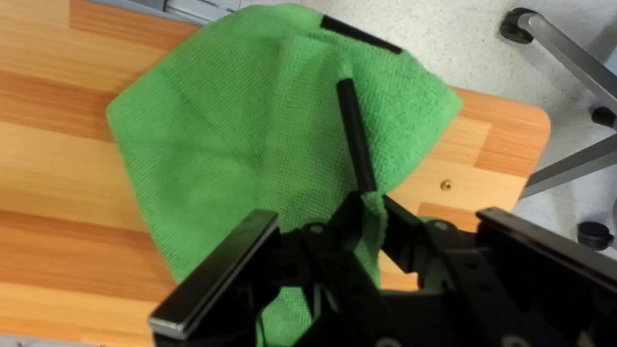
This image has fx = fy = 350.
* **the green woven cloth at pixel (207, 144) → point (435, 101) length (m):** 0.125
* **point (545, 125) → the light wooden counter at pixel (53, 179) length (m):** 0.308
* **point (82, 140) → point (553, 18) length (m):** 0.922
